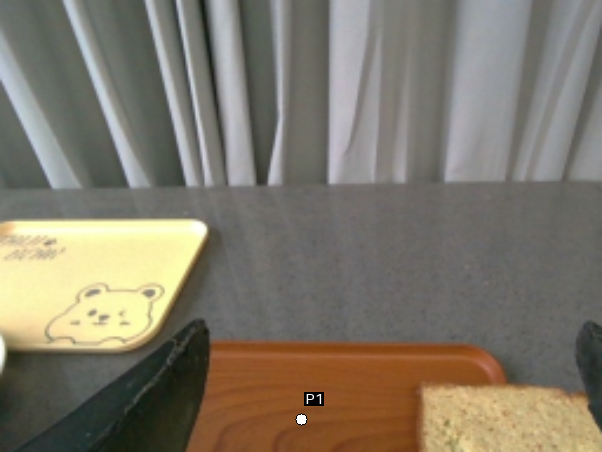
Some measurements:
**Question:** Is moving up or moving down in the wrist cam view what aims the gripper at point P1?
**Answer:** down

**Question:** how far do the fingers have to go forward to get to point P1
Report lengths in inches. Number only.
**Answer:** 6.2

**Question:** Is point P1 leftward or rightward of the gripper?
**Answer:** left

